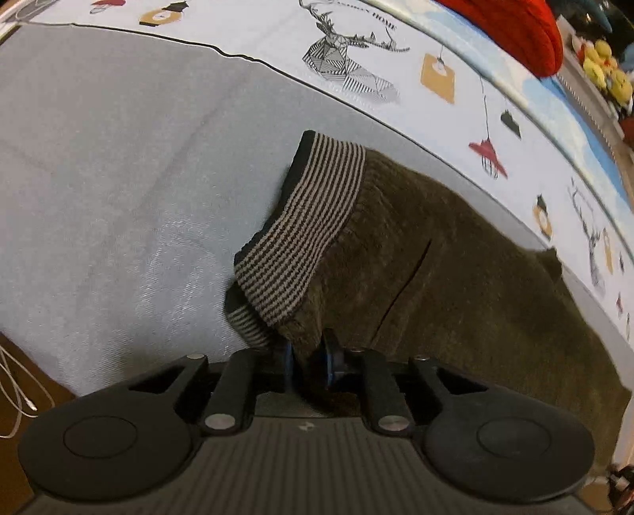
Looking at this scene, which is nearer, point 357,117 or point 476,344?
point 476,344

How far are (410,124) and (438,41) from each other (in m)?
0.31

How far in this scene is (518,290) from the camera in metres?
0.25

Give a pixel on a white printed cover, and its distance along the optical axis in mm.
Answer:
(356,52), 306 mm

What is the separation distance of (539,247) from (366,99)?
308 millimetres

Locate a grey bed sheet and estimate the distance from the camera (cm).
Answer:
(118, 178), 18.9 cm

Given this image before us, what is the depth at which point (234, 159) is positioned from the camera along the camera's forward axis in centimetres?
21.9

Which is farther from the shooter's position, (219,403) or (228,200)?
(228,200)

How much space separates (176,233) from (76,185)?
4.11 inches

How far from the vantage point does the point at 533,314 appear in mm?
256

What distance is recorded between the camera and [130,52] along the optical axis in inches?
8.49

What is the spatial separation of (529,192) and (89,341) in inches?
21.61

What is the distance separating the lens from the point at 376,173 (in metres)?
0.19

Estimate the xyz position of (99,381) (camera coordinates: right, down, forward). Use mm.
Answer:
(-145, 81, 154)

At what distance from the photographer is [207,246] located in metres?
0.20

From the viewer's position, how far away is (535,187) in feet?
1.18

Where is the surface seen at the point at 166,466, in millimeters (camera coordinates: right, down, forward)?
(-28, 39, 42)

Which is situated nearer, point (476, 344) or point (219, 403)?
point (219, 403)

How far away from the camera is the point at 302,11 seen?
11.99 inches
